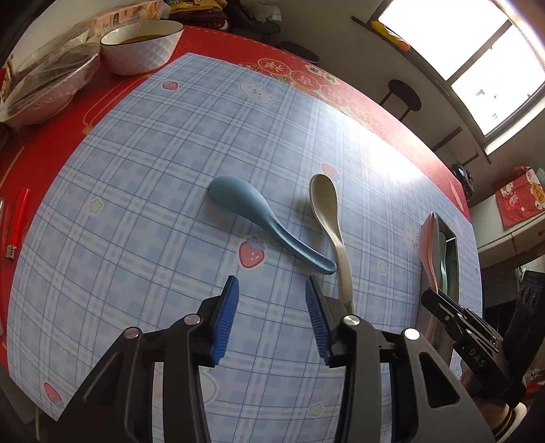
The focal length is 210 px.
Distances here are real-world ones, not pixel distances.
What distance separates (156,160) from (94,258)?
0.116 metres

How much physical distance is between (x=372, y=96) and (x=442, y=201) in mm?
960

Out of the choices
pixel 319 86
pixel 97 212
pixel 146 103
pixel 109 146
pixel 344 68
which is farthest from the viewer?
pixel 344 68

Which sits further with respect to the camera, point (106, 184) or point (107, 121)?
point (107, 121)

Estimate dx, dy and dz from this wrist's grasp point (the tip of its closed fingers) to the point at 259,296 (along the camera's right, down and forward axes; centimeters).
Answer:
(-1.0, 2.7, 4.7)

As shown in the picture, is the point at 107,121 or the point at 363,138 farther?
the point at 363,138

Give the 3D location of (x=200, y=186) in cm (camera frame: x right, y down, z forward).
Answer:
(-6.9, -3.9, 19.6)

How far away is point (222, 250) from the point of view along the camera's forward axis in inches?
7.14

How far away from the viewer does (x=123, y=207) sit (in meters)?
0.160

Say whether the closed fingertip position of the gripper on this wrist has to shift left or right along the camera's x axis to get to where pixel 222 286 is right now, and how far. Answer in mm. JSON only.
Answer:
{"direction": "left", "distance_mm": 41}

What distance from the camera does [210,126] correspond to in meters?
0.229

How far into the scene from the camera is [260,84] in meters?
0.301

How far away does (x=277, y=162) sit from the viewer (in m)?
0.242

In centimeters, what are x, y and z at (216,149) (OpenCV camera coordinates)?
(-6.1, -8.6, 21.8)

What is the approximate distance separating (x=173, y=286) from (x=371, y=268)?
220 millimetres

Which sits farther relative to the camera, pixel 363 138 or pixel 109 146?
pixel 363 138

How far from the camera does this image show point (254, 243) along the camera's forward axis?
0.639ft

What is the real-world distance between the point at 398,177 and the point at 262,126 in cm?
27.3

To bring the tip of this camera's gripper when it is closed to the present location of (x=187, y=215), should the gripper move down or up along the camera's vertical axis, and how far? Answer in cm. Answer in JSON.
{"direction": "up", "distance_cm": 4.5}

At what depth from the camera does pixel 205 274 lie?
0.168 m

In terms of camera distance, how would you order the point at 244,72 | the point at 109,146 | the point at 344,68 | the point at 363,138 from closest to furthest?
1. the point at 109,146
2. the point at 244,72
3. the point at 363,138
4. the point at 344,68

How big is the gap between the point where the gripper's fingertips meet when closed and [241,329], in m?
0.065

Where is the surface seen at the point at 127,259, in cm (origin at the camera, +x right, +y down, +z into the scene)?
(-12.2, 2.8, 14.7)

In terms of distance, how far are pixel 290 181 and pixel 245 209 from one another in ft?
0.250

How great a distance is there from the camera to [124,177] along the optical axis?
169 mm

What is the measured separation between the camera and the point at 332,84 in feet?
1.352

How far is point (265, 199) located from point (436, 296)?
0.671 feet
